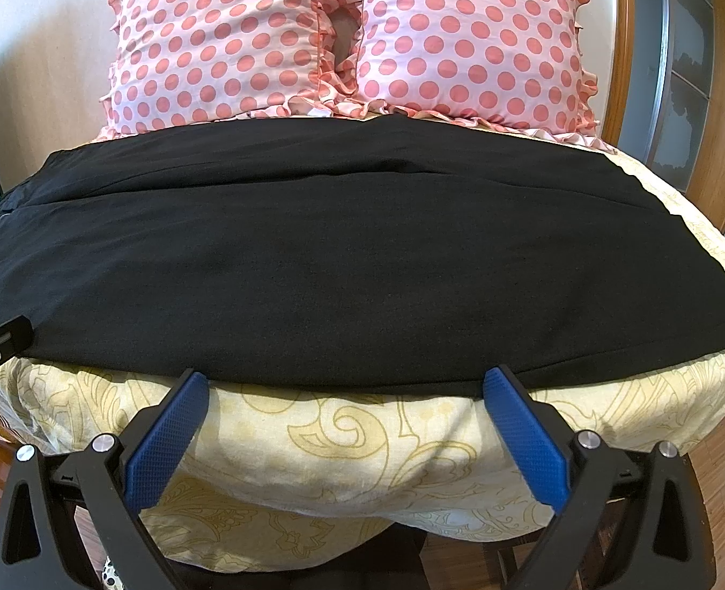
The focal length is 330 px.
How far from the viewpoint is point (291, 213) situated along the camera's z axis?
17.0 cm

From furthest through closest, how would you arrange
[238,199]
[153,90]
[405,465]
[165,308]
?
[153,90] > [238,199] > [165,308] > [405,465]

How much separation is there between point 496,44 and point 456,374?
0.487 meters

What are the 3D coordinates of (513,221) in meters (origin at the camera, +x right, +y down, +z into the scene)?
(0.085, -0.040, 0.169)

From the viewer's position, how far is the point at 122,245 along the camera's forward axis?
15.0cm

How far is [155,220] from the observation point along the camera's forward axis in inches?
6.64

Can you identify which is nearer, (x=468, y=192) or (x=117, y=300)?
(x=117, y=300)

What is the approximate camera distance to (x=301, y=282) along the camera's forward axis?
0.448 ft

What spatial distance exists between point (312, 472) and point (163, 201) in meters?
0.189

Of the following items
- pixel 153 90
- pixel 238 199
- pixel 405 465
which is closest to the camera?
pixel 405 465

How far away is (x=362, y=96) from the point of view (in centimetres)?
43.6

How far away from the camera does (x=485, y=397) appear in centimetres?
10.7

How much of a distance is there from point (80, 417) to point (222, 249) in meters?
0.106

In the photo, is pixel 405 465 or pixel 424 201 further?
pixel 424 201

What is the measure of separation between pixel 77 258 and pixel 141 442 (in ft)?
0.510

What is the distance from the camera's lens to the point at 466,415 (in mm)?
107

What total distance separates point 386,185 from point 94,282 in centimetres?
17.3

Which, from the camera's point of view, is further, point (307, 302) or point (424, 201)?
point (424, 201)

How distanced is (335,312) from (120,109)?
0.654 meters

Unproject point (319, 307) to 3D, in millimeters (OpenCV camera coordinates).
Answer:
(-16, 5, 128)

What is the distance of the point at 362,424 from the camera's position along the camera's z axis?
0.347 feet

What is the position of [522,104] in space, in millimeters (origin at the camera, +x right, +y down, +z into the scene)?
(247, -283, 401)

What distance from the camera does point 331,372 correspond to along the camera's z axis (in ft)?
0.359
